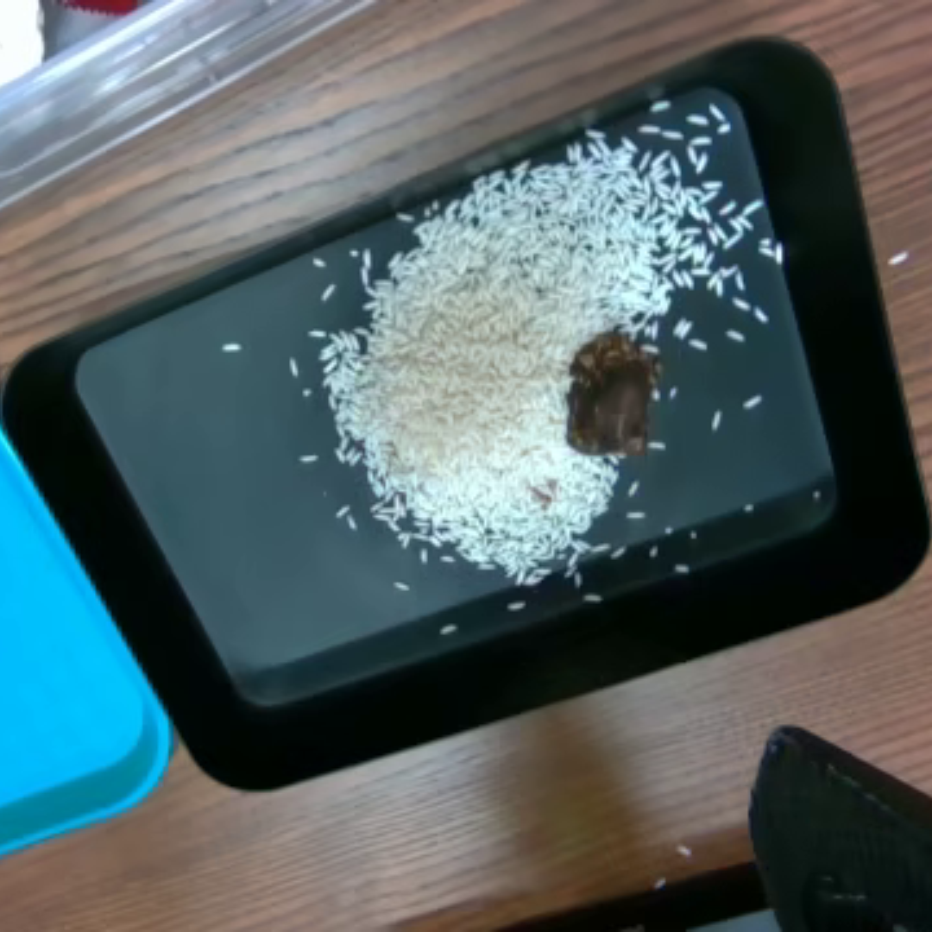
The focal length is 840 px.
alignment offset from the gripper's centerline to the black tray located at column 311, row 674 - 1.6 cm to the left, 15.5 cm down
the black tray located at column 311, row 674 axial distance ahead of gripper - 21.1 cm
